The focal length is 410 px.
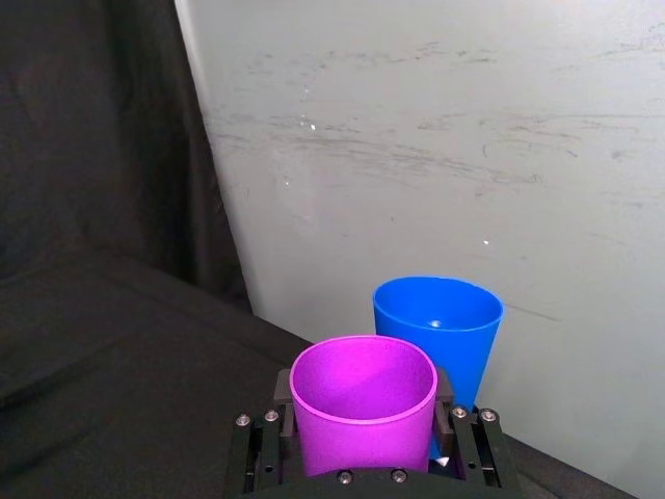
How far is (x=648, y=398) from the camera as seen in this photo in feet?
1.669

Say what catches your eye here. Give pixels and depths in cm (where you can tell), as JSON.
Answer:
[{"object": "purple cup", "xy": [364, 398], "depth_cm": 16.3}, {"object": "blue cup", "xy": [439, 320]}]

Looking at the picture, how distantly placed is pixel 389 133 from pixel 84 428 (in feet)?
1.706

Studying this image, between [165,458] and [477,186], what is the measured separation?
0.474 m

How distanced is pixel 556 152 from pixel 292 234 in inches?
20.59

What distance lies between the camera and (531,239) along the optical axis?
530mm

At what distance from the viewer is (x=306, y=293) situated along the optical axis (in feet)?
2.975

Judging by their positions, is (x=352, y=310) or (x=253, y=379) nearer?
(x=253, y=379)

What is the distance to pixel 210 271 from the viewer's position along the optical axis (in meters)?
0.933

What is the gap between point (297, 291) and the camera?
3.039ft

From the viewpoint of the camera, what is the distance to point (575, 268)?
0.507 meters

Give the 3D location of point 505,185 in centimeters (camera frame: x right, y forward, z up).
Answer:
(22.4, 52.6, 8.4)

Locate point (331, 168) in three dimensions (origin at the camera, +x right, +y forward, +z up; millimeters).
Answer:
(0, 715, 142)

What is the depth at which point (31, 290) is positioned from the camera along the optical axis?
0.621 meters

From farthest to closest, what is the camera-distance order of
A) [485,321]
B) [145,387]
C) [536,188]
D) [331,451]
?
[536,188]
[145,387]
[485,321]
[331,451]

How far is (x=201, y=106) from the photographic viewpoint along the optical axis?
2.944 ft

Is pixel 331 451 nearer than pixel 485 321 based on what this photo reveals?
Yes

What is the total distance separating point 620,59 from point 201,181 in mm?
736
